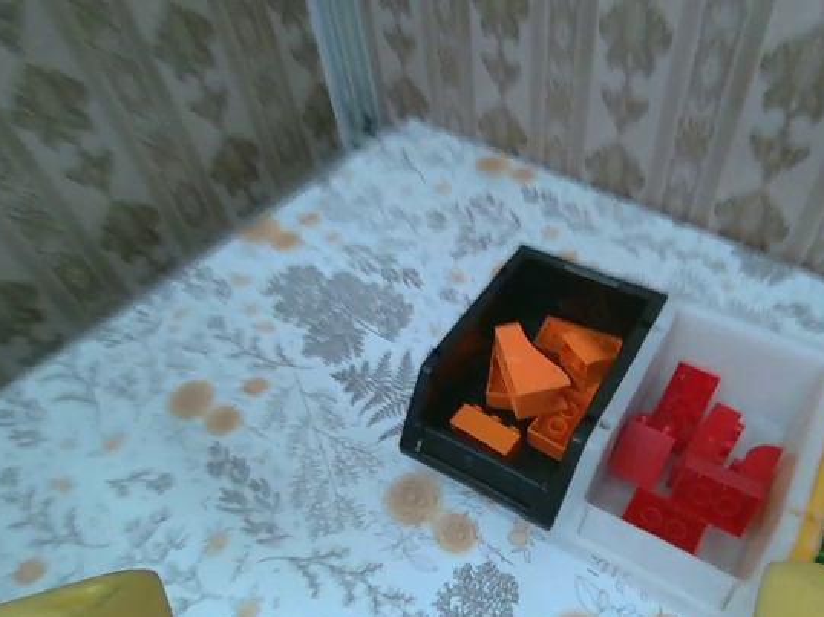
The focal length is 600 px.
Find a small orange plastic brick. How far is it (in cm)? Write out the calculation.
Pixel: (470, 420)
Edges: (456, 412), (518, 447)
Span in the image = sqrt((518 - 456)^2 + (447 - 412)^2) = 71 px
True span: about 5.1 cm
Depth = focal length * true span / span in the image = 600 * 5.1 / 71 = 43.1 cm
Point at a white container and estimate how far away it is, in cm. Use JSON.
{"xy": [783, 383], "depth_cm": 40.9}
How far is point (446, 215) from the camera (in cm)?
62.4
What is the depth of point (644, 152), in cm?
57.1
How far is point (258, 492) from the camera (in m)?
0.443
